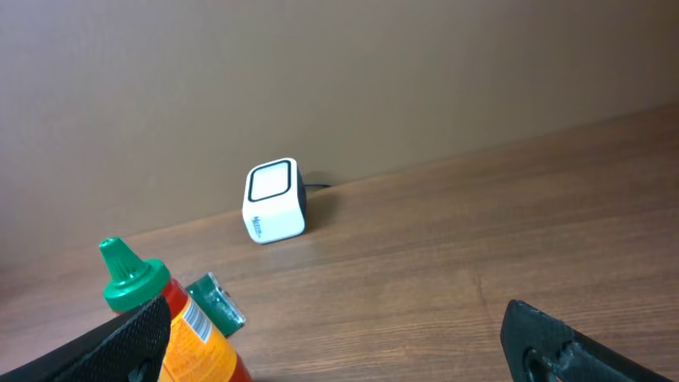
The z-distance from the camera to pixel (320, 280) is 41.2 cm.
Measured from the camera, pixel (616, 214) is 35.7 cm away.
Of the two, pixel (442, 195) and pixel (335, 366), the one nearest the camera is pixel (335, 366).
The range from the camera to pixel (454, 91) is 54.9 cm.
The camera is separated from pixel (493, 85) by 53.9 cm.
Pixel (515, 284) has a depth from the camera of 31.8 cm.
